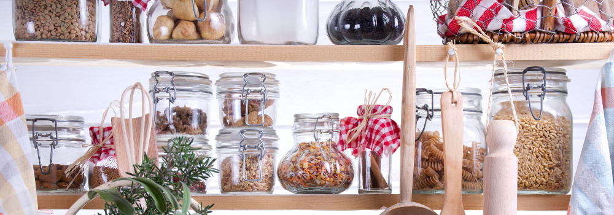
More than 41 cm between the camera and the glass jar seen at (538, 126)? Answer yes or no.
yes

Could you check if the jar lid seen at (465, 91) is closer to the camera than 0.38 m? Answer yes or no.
no

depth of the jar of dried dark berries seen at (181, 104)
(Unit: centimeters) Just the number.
83.8

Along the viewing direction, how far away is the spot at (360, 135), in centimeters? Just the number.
80.2

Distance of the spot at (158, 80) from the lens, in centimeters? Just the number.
83.4

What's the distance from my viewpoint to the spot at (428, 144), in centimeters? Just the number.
77.9

